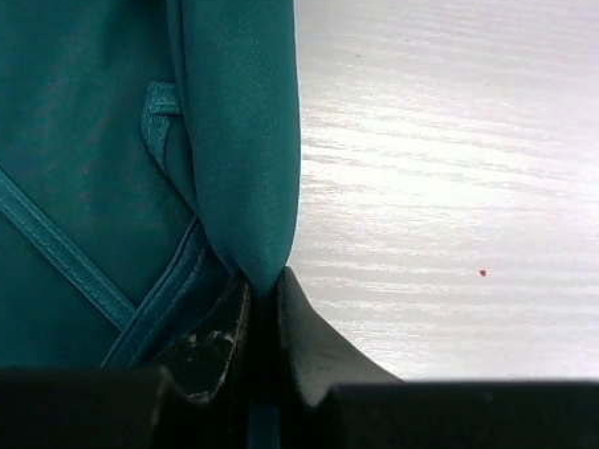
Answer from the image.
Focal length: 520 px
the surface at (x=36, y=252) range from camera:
14.5 centimetres
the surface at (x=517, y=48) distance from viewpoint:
17.3 centimetres
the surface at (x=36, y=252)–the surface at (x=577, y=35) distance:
18.5 centimetres
